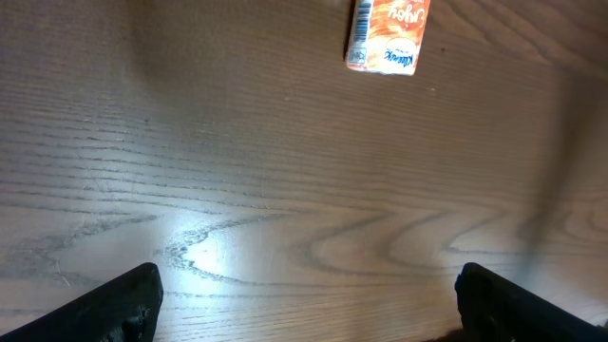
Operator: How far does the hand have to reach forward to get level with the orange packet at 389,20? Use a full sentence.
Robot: Moving straight along its axis, the tool tip reaches the level of the orange packet at 389,20 after 17.5 centimetres.
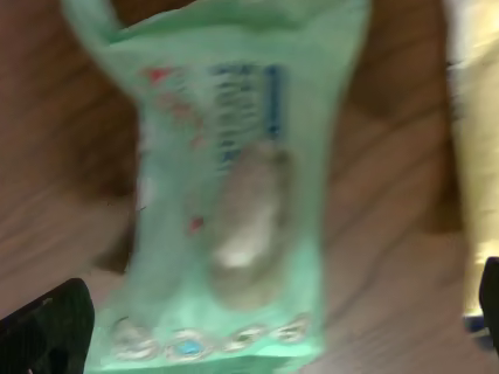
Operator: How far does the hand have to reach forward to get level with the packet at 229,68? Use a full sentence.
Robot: Moving straight along its axis, the tool tip reaches the level of the packet at 229,68 after 3.5 centimetres.
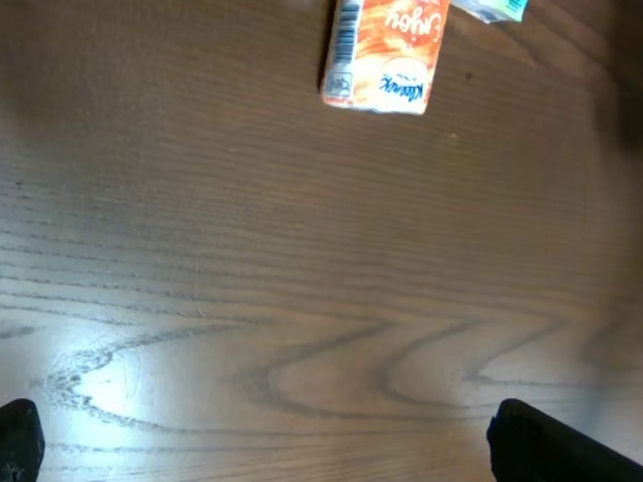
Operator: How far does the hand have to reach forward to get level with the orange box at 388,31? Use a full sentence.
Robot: Moving straight along its axis, the tool tip reaches the level of the orange box at 388,31 after 17.5 centimetres.
